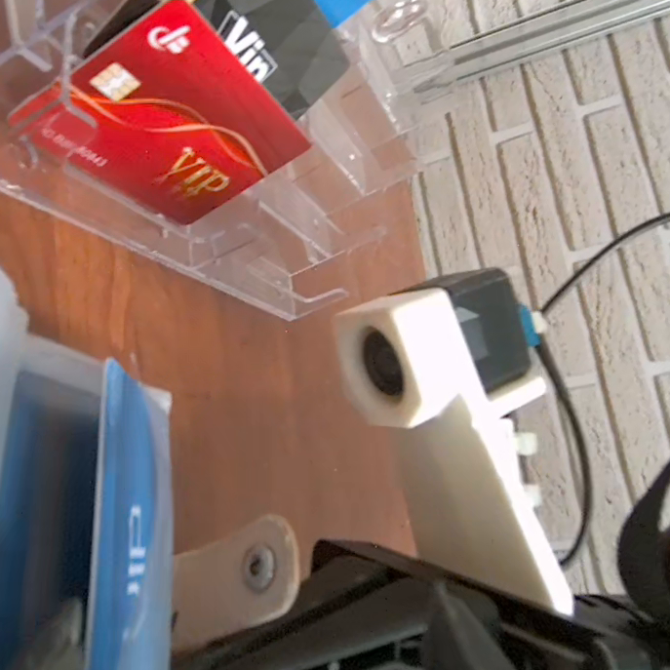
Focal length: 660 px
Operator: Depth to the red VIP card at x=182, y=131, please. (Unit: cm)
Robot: Its depth is about 19.3cm.
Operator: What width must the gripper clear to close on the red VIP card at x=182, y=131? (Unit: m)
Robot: Best guess: 0.054m.
